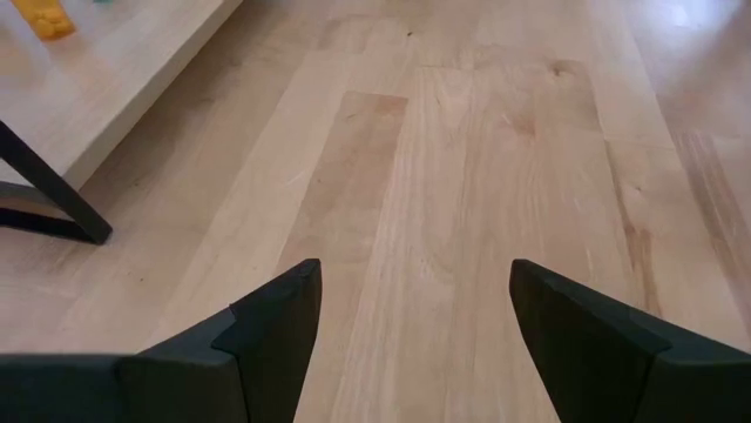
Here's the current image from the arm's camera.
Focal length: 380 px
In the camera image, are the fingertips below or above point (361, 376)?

Above

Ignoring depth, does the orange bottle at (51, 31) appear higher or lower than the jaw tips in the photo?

Higher

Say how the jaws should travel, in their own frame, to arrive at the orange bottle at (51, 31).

Left 22.5 centimeters, up 8.5 centimeters, forward 17.5 centimeters

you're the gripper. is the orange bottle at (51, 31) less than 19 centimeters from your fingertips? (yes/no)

No

